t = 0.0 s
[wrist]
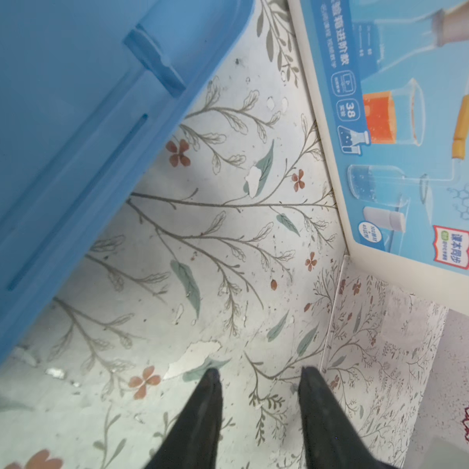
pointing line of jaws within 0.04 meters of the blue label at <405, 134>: No.
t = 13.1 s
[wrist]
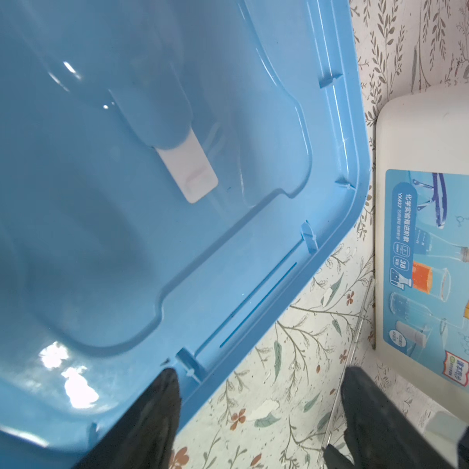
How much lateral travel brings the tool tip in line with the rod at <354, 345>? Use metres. Right 0.10 meters.
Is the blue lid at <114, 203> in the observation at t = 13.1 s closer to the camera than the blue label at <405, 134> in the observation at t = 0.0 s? Yes.
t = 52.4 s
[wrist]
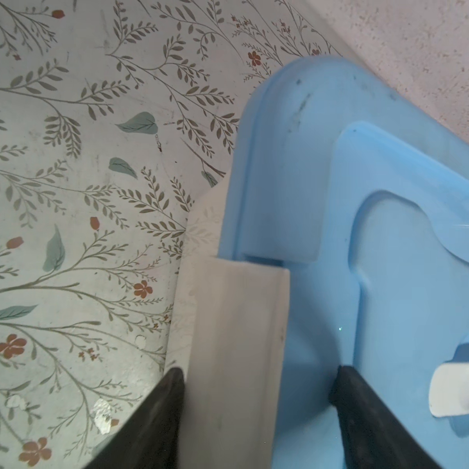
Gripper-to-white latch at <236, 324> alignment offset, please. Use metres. Left 0.01 meters / up 0.03 meters.
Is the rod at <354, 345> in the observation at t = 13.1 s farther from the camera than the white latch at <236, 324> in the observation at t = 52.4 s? Yes.
